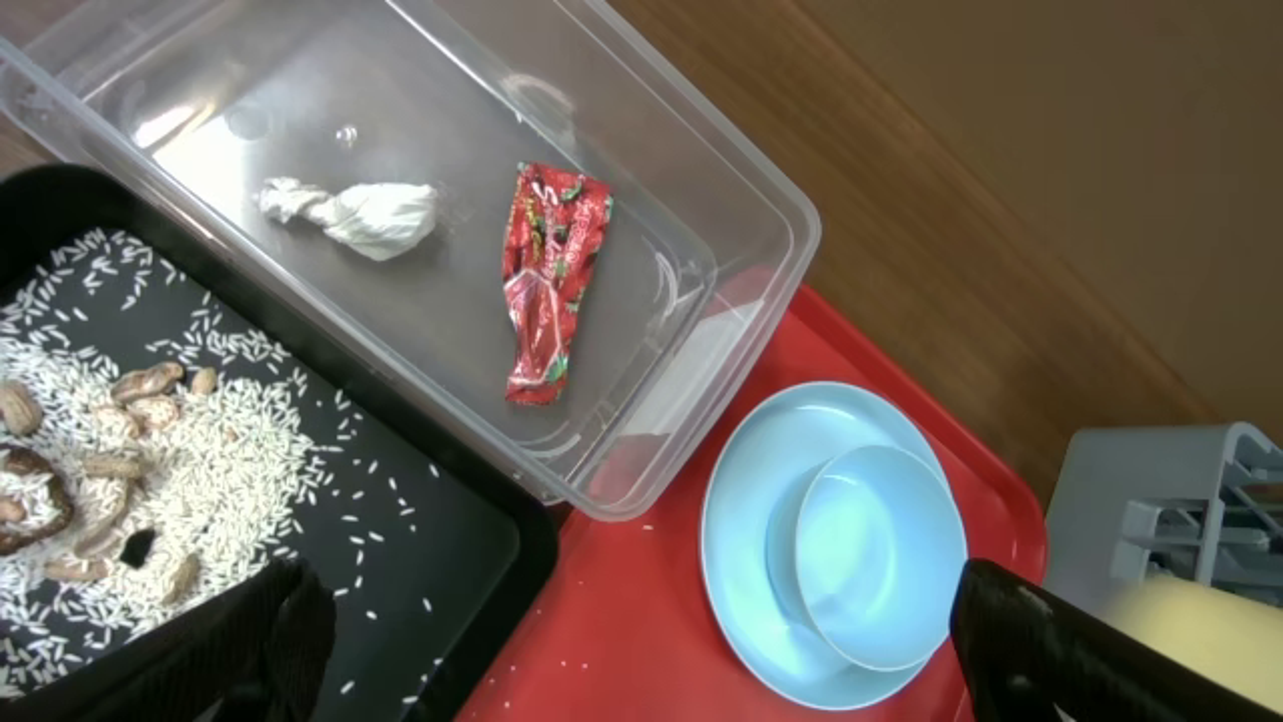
Q: If the red wrapper at (558, 217) were slid to the red tray at (616, 652), which way would it move in the image, down or up?
A: down
Q: The red wrapper at (558, 217) remains still. In the picture, must the black tray at (474, 560) travel down or up to get to it?
A: up
Q: Is the width of the red wrapper at (558, 217) smaller than 60 millimeters? (Y/N)
A: Y
